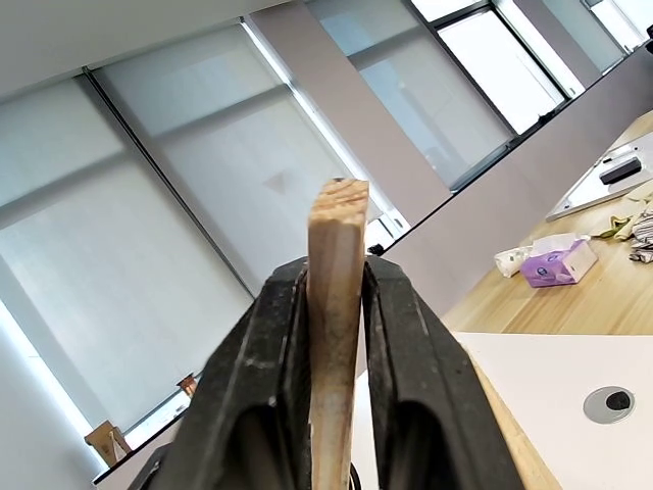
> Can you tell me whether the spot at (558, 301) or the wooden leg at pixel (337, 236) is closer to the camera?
The wooden leg at pixel (337, 236).
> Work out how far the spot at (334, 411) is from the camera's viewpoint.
0.092 m.
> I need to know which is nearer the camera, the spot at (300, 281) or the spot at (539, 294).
The spot at (300, 281).
